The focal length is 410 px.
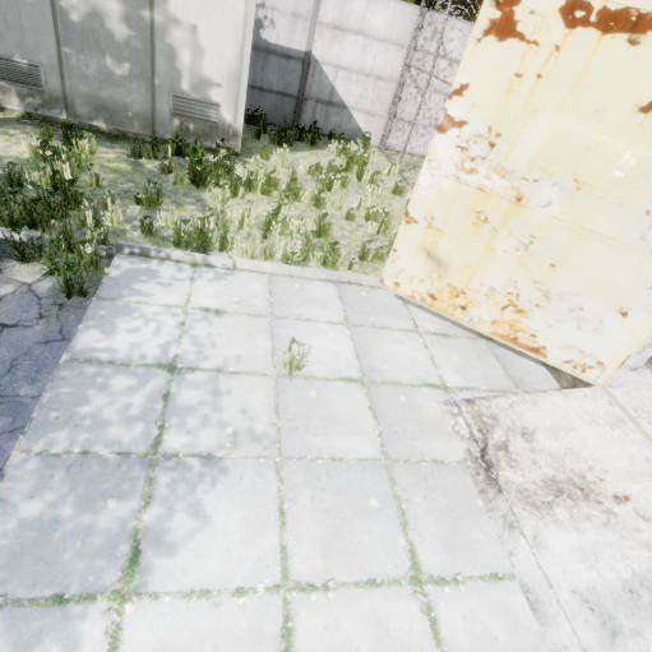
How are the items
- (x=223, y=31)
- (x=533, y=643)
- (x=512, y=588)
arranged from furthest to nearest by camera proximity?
1. (x=223, y=31)
2. (x=512, y=588)
3. (x=533, y=643)

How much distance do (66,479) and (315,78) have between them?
40.8ft

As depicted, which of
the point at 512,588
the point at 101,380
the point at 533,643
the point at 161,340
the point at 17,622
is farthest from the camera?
the point at 161,340

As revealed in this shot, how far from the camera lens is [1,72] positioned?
25.7ft

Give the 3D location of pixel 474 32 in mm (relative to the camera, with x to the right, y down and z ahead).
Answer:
(1338, -2667, 3747)

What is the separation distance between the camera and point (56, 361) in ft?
12.2

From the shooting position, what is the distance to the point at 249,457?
11.2 feet

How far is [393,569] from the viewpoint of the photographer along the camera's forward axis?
9.84ft

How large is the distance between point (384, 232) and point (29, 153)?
6279 mm

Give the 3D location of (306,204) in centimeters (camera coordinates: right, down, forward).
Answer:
(-39, -242, 813)

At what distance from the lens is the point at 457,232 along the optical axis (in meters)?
4.63

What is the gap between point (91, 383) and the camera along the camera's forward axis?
3.62 meters

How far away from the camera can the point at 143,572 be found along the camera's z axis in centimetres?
260

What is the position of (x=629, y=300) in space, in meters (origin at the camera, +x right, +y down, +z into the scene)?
(3.05, -0.26, 4.20)

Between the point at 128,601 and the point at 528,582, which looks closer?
the point at 128,601

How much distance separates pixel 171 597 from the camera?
8.30ft

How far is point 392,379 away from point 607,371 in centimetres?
238

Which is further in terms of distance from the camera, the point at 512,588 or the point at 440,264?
the point at 440,264

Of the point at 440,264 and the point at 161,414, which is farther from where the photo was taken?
the point at 440,264

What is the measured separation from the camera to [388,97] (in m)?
12.6

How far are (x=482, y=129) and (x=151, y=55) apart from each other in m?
7.26

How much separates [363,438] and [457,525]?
1054 millimetres

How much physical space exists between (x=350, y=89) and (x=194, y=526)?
12800mm
